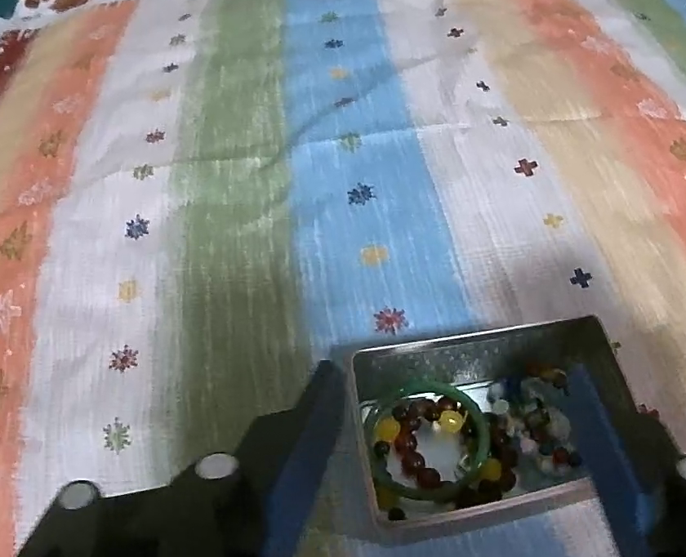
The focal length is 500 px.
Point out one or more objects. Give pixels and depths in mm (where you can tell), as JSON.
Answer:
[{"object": "striped cloth", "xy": [367, 168], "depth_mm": 412}, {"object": "grey metal box", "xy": [473, 344], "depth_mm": 261}, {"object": "green bangle", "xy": [428, 442]}]

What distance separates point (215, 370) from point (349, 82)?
1.036 feet

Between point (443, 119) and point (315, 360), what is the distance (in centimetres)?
25.3

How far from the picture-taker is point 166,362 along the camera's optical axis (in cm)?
32.1

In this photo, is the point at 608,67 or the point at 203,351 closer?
the point at 203,351

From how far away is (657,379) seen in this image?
284 mm

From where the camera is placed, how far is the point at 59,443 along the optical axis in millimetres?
288

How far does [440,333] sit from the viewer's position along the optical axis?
12.76 inches

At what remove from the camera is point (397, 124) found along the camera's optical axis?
17.16 inches

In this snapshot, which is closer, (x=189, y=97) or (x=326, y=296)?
(x=326, y=296)

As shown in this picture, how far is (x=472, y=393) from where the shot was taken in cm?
29.3

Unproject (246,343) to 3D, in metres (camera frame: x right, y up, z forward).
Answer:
(-0.065, -0.043, 0.327)

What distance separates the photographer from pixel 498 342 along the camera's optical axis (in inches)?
10.32

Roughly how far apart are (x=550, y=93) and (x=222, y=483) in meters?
0.495

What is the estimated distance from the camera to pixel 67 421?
0.297 metres

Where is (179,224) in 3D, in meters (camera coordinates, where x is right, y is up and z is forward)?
(-0.133, 0.041, 0.388)

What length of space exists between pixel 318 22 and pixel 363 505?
518 mm

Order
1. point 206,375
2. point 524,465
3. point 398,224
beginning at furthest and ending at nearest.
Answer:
point 398,224, point 206,375, point 524,465
